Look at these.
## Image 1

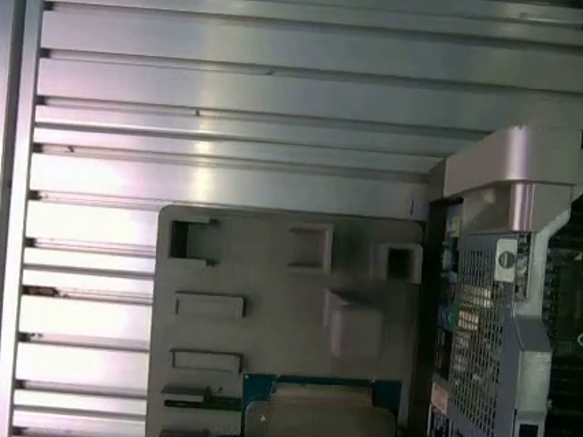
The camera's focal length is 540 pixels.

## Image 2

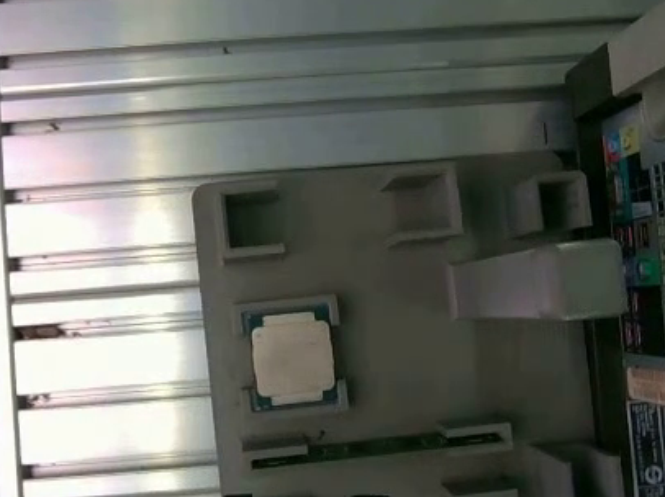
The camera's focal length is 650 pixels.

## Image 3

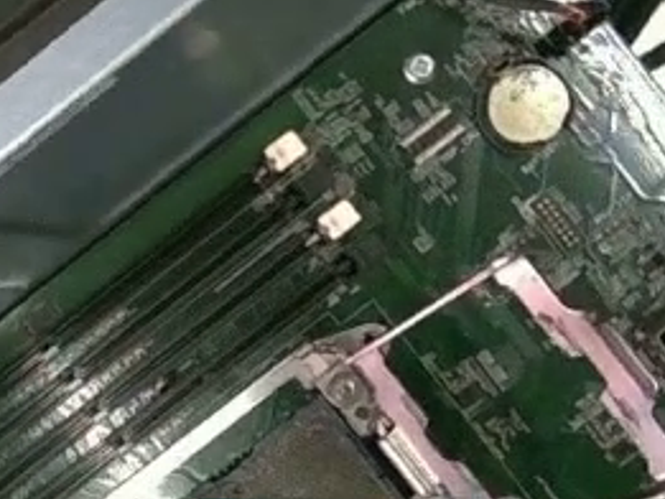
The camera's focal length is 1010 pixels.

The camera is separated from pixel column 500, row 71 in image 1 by 46 cm.
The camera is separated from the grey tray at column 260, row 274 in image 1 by 44 cm.
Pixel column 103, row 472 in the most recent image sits 26 cm from the camera.
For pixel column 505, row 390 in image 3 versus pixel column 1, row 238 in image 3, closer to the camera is pixel column 1, row 238 in image 3.
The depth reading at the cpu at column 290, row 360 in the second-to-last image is 35 cm.
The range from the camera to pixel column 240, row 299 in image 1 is 43 cm.
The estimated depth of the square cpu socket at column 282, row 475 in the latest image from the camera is 25 cm.
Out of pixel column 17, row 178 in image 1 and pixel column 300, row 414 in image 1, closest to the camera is pixel column 300, row 414 in image 1.
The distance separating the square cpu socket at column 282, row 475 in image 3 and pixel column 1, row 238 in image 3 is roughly 10 cm.
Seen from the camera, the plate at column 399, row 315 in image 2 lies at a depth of 38 cm.
